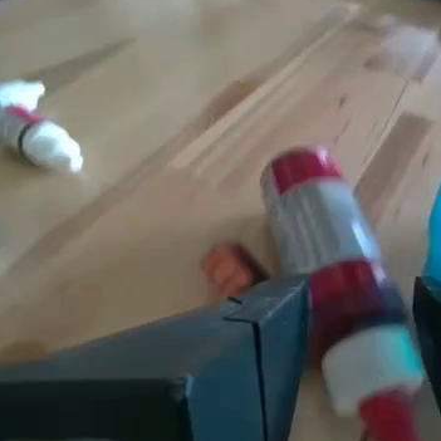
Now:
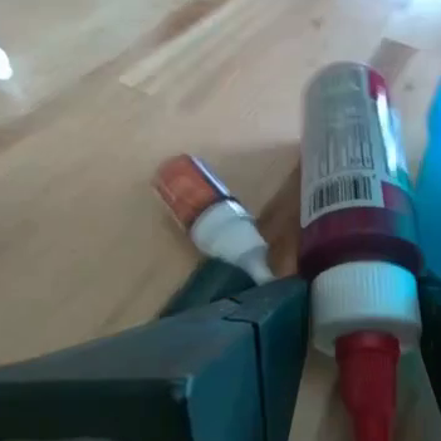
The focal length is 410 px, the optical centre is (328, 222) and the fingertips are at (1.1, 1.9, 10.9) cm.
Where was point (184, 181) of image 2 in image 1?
[227, 266]
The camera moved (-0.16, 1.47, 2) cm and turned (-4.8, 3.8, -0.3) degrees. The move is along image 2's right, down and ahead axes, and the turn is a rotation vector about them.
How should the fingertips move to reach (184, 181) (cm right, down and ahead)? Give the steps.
Same point in image 1: (227, 266)
Lens distortion: small
With the camera's turn undone = (227, 266) rotated by (4.8, -3.8, 0.3) degrees = (198, 231)
Parallax in y = 231 − 181 = 50 px
Pixels from centre = 231 − 222 = 9 px
Depth = (focal length × move down − pixels from centre × move ahead) ÷ parallax = (410 × 1.47 − 9 × 2) ÷ 50 = (602.7 − 18) ÷ 50 = 584.7 ÷ 50 = 11.7 cm
Right of the camera = (x − centre x) × depth ÷ focal length = (184 − 328) × 11.7 ÷ 410 = -4.1 cm
Down from the camera = (y − centre y) × depth ÷ focal length = (181 − 222) × 11.7 ÷ 410 = -1.2 cm
Offset = (right, down, depth) − fingertips = (-4.1, -1.2, 11.7) − (1.1, 1.9, 10.9) = (-5.2, -3.1, 0.8) cm
Is that point where the fingertips would close? no
